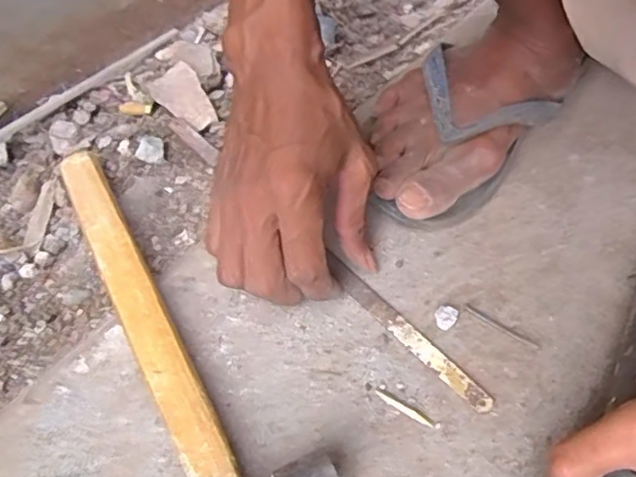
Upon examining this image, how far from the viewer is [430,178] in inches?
15.07

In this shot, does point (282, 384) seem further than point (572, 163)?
No

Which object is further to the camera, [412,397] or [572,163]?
[572,163]

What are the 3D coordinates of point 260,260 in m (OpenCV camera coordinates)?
(-0.030, 0.012, 0.327)

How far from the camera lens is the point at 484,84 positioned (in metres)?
0.41

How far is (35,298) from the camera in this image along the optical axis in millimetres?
387

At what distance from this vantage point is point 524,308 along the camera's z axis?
0.36 metres

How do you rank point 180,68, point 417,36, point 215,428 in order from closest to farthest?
1. point 215,428
2. point 180,68
3. point 417,36

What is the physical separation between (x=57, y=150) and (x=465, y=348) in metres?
0.33

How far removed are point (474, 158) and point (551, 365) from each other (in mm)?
141

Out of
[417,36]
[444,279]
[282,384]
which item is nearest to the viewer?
[282,384]

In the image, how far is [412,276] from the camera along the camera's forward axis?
37.5cm

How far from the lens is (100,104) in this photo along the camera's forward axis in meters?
0.49

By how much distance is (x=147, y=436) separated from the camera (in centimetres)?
31.8

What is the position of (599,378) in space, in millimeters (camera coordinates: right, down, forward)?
(164, 82, 329)

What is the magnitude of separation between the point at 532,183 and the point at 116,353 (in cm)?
29.7

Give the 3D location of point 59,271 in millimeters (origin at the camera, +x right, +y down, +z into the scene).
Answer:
(-161, 21, 395)

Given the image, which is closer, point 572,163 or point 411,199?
point 411,199

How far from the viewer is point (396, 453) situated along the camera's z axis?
0.31 metres

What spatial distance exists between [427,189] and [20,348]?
0.26 meters

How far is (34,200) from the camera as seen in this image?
1.422ft

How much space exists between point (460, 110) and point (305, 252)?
6.50 inches

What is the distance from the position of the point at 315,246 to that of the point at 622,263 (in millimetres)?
212
